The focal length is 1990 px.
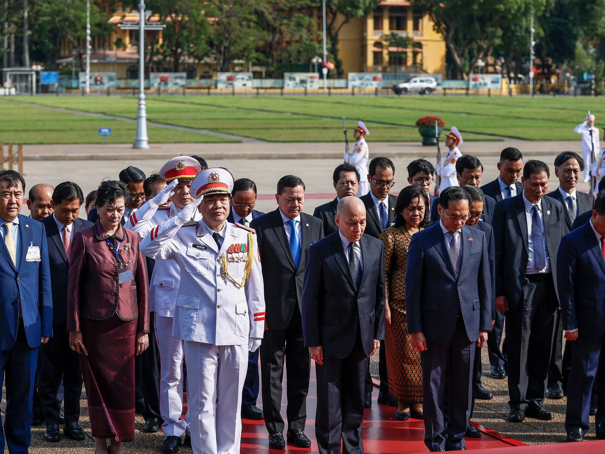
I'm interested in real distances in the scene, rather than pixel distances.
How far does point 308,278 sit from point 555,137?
2633 inches

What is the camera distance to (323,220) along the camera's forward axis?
50.1ft

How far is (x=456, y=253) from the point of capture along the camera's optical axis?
44.4 feet

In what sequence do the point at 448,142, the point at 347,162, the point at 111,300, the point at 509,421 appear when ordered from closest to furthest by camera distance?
1. the point at 111,300
2. the point at 509,421
3. the point at 448,142
4. the point at 347,162

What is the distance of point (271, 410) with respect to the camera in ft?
45.8

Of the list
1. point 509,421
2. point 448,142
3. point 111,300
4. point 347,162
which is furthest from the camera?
point 347,162

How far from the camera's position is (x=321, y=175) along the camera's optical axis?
52.9m

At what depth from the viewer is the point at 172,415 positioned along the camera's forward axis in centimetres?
1367

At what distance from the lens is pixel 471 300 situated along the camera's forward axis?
1344cm

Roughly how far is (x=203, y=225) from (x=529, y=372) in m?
4.45

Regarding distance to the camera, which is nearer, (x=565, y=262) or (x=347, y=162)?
(x=565, y=262)

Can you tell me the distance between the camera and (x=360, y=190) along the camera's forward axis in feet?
116

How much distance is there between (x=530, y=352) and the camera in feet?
52.5

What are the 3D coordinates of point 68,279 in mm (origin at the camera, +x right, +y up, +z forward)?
(-1505, -335, 12781)

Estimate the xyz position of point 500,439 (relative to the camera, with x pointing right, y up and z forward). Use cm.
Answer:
(142, -152, 1423)

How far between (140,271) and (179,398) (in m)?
1.28

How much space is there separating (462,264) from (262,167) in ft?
143

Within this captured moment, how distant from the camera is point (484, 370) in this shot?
18.5m

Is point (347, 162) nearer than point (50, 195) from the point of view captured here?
No

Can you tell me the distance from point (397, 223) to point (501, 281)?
1.53 metres

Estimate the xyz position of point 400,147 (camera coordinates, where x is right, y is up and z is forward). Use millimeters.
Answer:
(3476, 2830, 70349)

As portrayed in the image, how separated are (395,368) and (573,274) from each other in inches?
65.1

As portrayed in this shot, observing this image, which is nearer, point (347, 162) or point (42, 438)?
point (42, 438)
